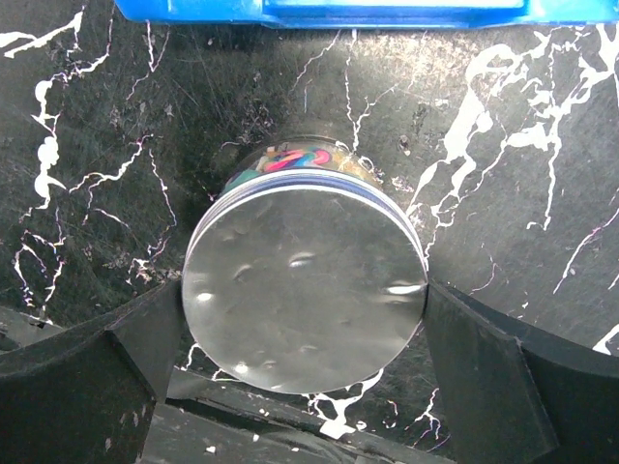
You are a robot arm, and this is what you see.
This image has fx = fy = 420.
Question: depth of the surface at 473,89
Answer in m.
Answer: 0.179 meters

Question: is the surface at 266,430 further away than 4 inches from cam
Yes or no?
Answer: yes

